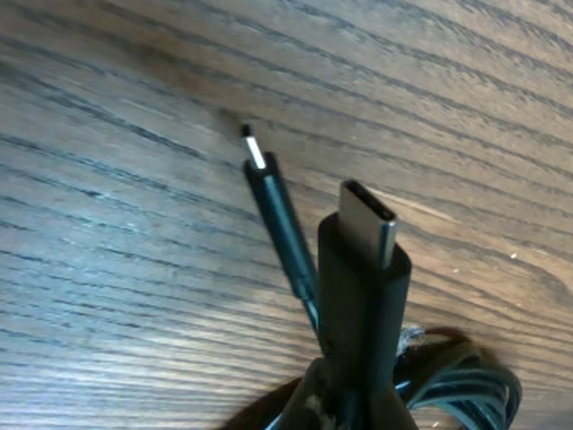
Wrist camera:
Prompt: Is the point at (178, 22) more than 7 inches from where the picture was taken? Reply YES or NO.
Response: NO.

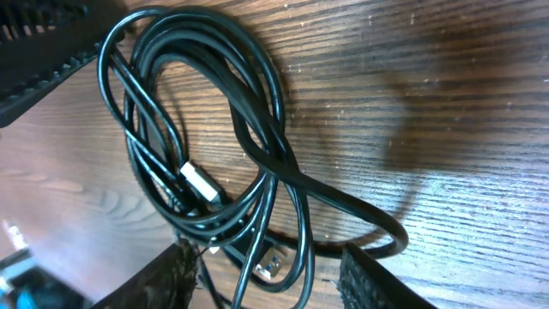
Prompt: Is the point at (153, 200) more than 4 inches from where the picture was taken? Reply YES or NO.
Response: YES.

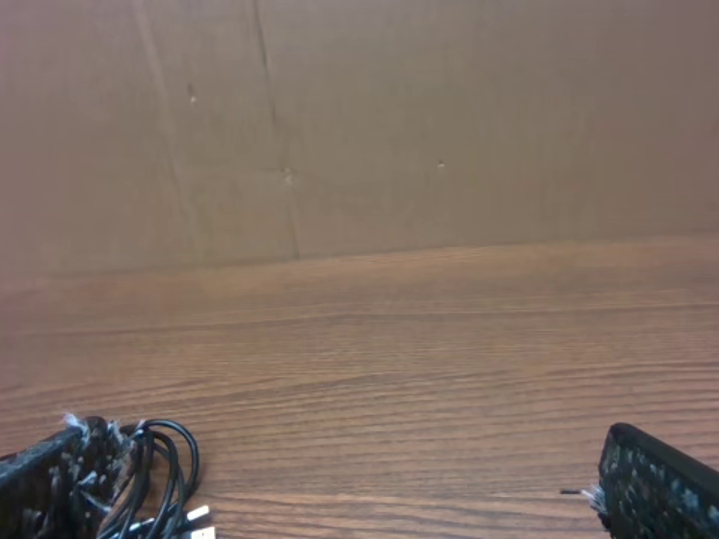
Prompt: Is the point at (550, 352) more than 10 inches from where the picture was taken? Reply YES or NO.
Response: YES.

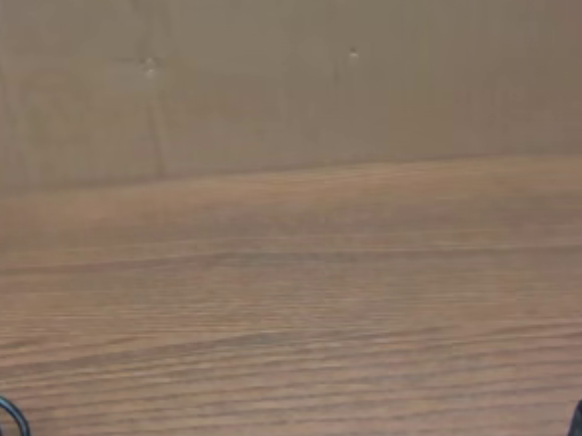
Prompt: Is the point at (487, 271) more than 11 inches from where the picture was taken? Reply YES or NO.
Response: YES.

